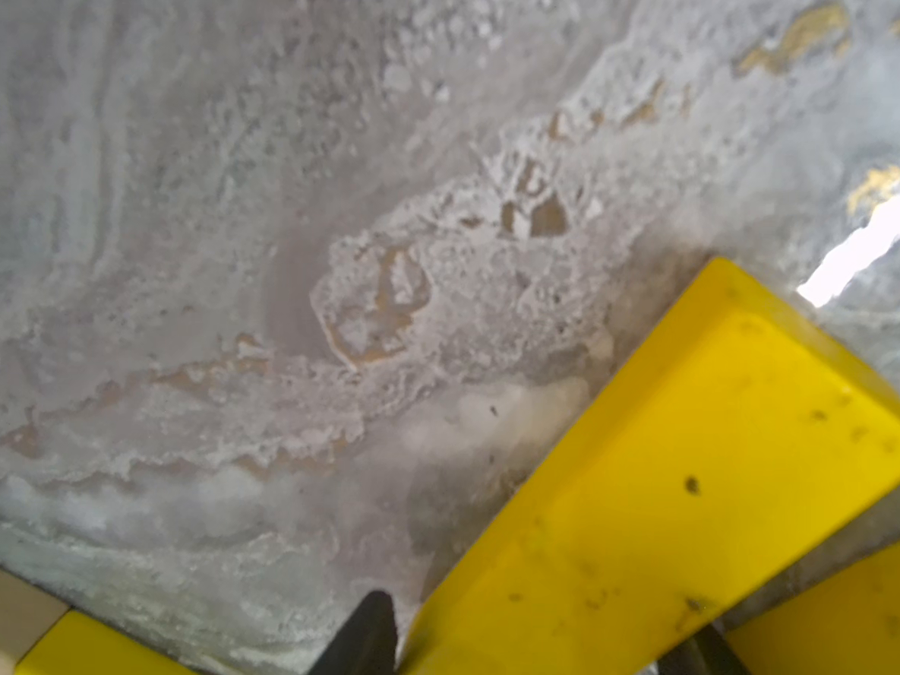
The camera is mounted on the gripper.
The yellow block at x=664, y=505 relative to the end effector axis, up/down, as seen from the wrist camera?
Up 3.9 cm
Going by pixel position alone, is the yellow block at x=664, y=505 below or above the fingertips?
Above
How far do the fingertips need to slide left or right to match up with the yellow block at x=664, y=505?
Right 1.7 cm
